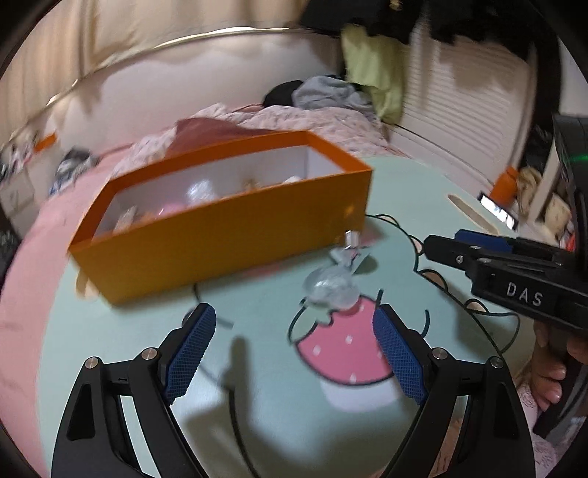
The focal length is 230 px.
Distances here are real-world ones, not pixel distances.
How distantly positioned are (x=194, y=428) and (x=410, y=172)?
40.3 centimetres

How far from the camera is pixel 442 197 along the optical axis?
265 millimetres

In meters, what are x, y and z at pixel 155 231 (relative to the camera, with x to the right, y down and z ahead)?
(-0.087, -0.009, 0.124)

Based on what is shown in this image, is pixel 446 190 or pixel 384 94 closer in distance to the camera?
pixel 446 190

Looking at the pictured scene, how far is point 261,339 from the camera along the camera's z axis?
136mm

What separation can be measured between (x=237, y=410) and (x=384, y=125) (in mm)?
1124

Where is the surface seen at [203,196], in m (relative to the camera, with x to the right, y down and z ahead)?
(-0.095, -0.053, 0.225)

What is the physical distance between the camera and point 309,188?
0.148 metres

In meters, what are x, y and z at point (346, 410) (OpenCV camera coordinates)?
(0.030, 0.091, 0.100)

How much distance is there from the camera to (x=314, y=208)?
0.161 metres

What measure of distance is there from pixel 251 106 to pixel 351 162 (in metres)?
1.223

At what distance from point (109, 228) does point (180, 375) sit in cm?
18.0

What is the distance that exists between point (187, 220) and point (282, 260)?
85 mm

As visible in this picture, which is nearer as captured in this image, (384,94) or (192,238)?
(192,238)

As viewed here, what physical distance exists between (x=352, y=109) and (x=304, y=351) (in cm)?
114.1

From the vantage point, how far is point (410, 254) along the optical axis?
187 millimetres

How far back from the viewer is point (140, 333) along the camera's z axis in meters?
0.133

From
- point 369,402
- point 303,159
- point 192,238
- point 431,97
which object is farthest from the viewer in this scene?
point 431,97

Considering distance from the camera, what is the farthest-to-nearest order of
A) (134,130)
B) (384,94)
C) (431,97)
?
(134,130) > (384,94) > (431,97)

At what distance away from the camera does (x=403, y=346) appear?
76mm

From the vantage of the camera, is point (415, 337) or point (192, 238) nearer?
point (415, 337)

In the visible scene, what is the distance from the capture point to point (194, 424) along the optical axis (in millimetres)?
91

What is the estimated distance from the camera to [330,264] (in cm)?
18.2
